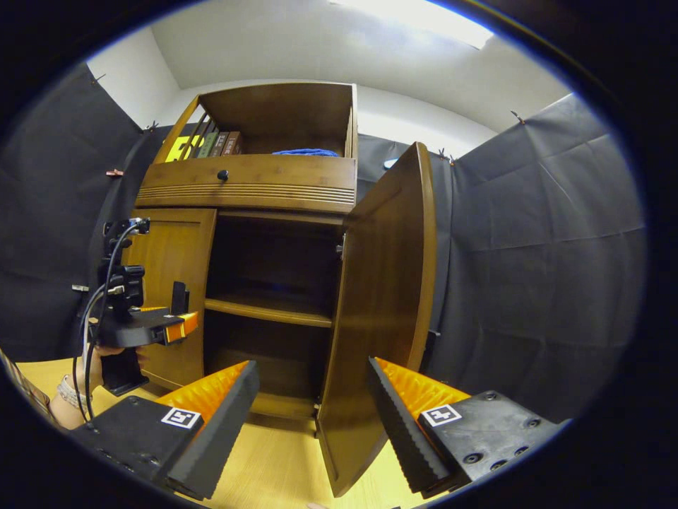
[request] Estimate how far from the lens the shoe cabinet at pixel 252,283 is. No need to be exact.
[reply] 73 centimetres.
[request] Please report the distance between the lens and the point at 247,104. No need to be exact.
[reply] 65 centimetres.
[request] If you measured from the camera, would the point at 202,264 or the point at 208,413 be closer?
[reply] The point at 208,413.
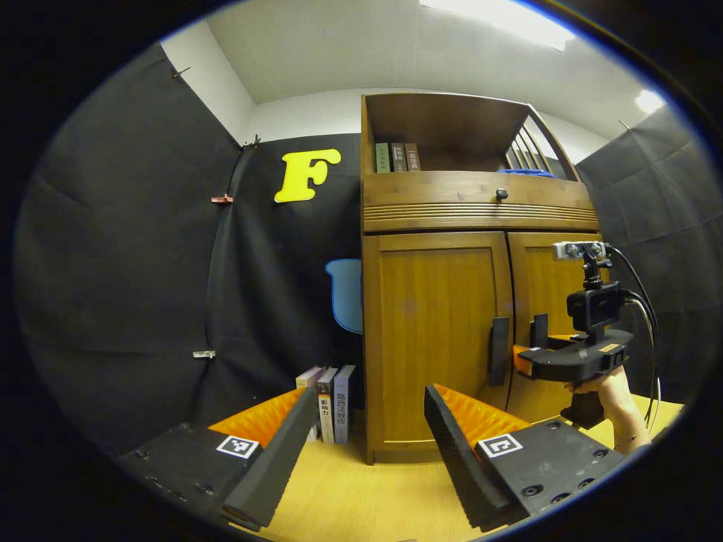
[request] Estimate how far from the lens the point at 407,196 is. No need to be exact.
[reply] 46 centimetres.
[request] Please report the distance between the lens and the point at 430,374. No need to be exact.
[reply] 40 centimetres.
[request] If you measured from the camera, would the point at 231,249 or the point at 377,364 be closer?
[reply] The point at 377,364.
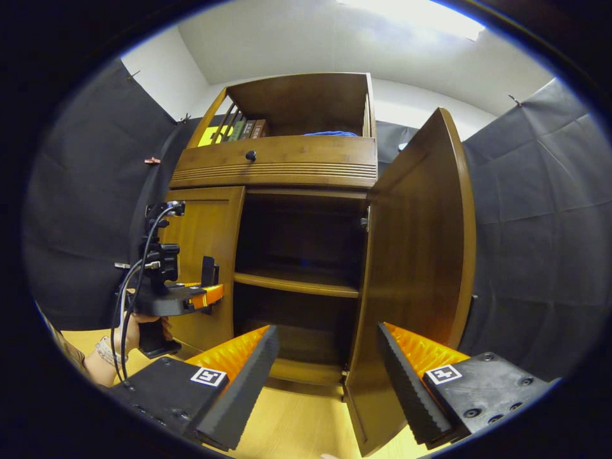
[request] Estimate how far from the lens the dark knob at pixel 250,155 is. No need to be exact.
[reply] 44 centimetres.
[request] Please report the distance between the lens and the point at 333,300. No need to be exact.
[reply] 69 centimetres.
[request] If you measured from the camera, would the point at 470,282 or the point at 347,102 be closer?
[reply] The point at 470,282.
